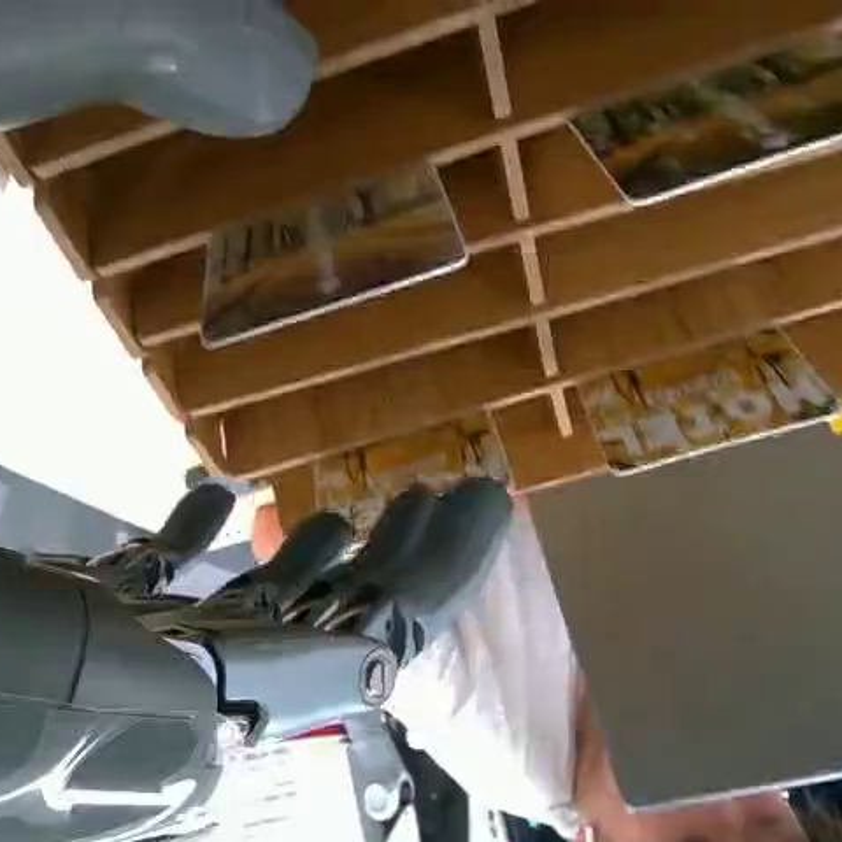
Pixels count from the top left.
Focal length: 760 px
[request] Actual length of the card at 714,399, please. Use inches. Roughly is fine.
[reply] 2 inches
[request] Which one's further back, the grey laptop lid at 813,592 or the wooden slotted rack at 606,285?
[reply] the grey laptop lid
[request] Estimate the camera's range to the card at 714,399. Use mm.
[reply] 189 millimeters
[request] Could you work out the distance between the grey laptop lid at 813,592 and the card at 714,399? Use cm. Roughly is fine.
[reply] 17 centimeters
